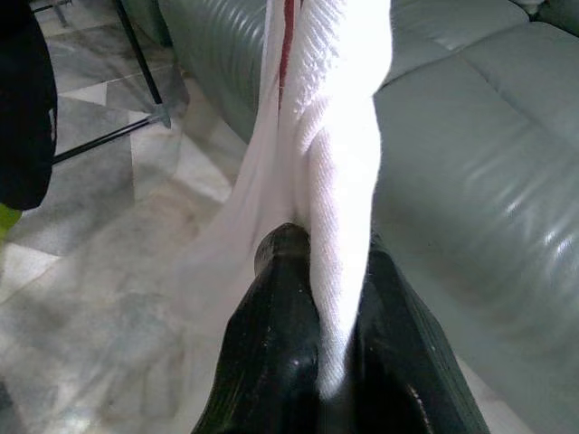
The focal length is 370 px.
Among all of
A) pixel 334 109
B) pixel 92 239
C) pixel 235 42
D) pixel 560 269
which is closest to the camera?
pixel 334 109

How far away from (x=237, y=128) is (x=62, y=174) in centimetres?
45.5

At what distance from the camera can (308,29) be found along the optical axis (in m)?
0.064

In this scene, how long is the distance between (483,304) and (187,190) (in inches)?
26.95

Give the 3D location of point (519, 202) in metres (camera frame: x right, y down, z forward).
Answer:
(0.240, -0.011, 0.380)

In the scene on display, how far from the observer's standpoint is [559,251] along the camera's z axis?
36.0 centimetres

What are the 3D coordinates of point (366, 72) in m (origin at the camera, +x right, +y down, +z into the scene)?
(0.013, -0.024, 0.063)

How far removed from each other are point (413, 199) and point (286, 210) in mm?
388

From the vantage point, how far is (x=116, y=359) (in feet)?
2.248

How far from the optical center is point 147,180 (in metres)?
0.911

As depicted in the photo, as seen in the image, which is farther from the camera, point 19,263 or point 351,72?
point 19,263

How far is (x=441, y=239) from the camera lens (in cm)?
44.0

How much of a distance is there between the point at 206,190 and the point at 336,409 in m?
0.867

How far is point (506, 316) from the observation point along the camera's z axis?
0.427m

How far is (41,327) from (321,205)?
2.771ft

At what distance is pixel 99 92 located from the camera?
3.545ft

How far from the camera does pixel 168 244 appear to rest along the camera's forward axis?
0.822 metres

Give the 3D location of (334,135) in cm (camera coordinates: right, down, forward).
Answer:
(0.7, -1.3, 6.0)

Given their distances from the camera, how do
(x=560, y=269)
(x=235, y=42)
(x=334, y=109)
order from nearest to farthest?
(x=334, y=109)
(x=560, y=269)
(x=235, y=42)

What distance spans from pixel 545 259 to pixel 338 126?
1.303 ft

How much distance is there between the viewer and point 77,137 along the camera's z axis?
0.974 metres

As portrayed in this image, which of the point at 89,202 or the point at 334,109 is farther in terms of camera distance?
the point at 89,202

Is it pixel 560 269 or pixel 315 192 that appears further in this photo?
pixel 560 269
